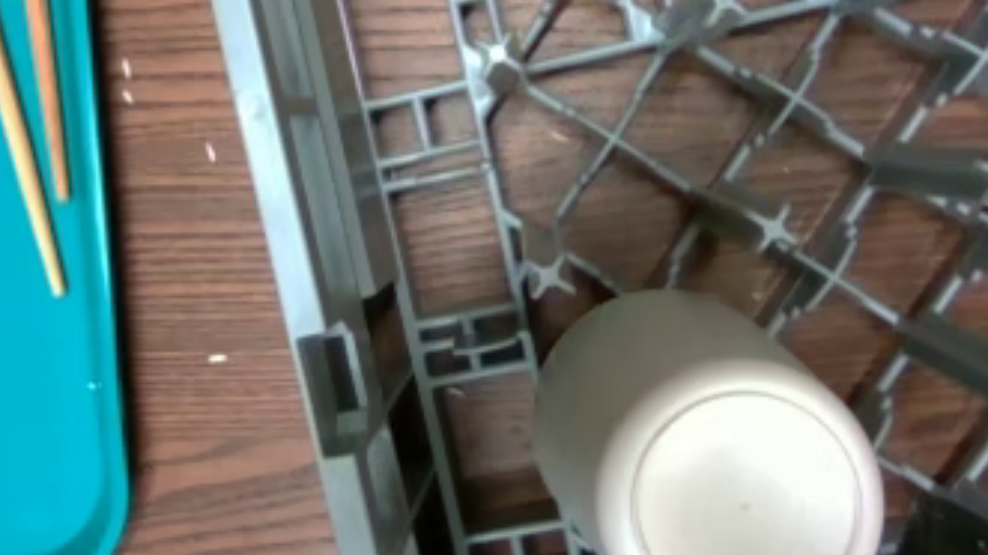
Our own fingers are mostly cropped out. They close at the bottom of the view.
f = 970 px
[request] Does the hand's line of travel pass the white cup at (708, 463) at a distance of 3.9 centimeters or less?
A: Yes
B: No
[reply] B
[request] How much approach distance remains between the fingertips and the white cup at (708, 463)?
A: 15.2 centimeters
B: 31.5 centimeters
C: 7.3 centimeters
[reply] C
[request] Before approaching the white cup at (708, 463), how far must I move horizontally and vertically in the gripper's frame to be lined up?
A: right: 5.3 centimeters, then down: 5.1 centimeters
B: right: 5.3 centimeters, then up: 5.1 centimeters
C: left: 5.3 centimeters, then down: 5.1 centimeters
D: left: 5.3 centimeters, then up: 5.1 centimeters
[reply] A
